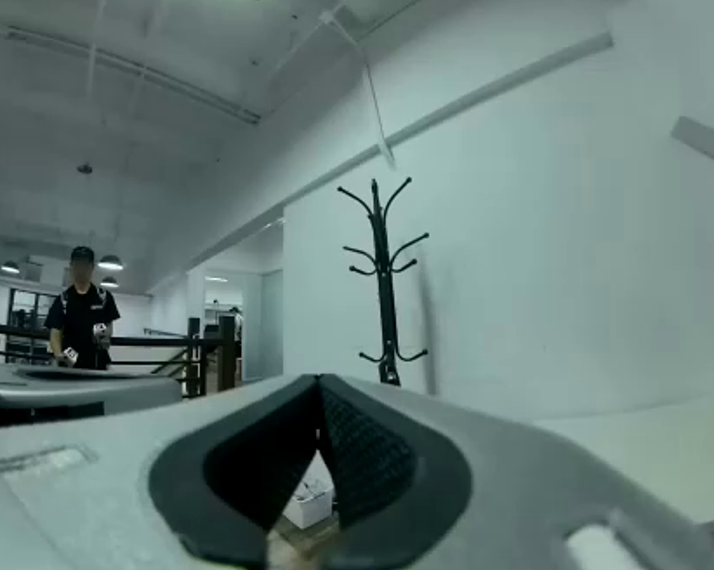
From the viewpoint, the spot at pixel 158,165 is farther than the coat stand located at 384,277 by approximately 2.22 m.
The spot at pixel 426,343 is at a depth of 1.24 m.
Along the optical axis, the spot at pixel 162,233 is offset behind the spot at pixel 417,369 by 3.89 m.
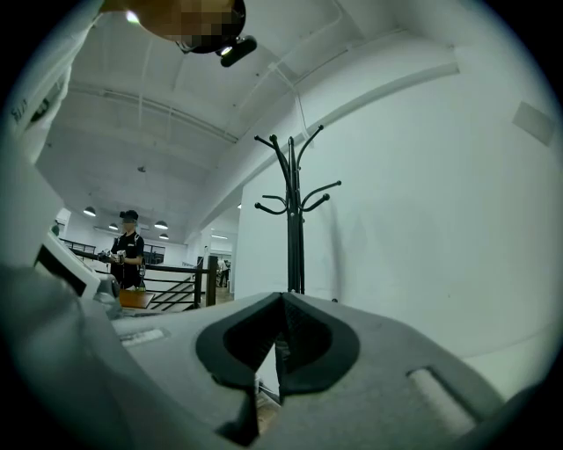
From the viewpoint, the spot at pixel 207,218 is farther than the spot at pixel 335,263 by approximately 2.39 m.
The spot at pixel 223,129 is at a depth of 2.09 m.
Along the optical axis, the spot at pixel 259,230 is offset behind the spot at pixel 405,214 by 0.75 m.
